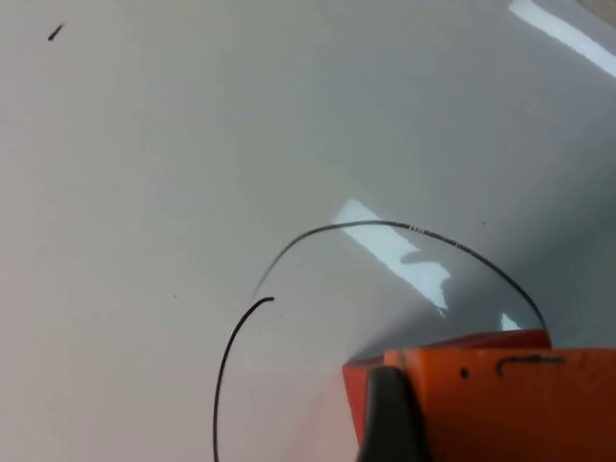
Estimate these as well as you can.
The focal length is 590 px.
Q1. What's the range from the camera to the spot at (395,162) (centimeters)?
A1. Roughly 22.4 cm from the viewpoint.

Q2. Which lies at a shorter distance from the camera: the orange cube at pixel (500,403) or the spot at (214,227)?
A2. The orange cube at pixel (500,403), it seems.

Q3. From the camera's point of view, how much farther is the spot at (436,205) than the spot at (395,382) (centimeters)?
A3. The spot at (436,205) is farther by 11.5 cm.

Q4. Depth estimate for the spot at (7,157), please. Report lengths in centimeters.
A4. Close to 21.4 cm.

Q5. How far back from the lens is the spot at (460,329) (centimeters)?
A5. The camera is 21.3 cm from the spot at (460,329).

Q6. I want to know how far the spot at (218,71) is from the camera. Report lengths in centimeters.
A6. It's 22.6 cm away.

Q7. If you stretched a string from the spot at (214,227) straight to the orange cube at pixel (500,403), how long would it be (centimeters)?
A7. 13.4 cm or so.

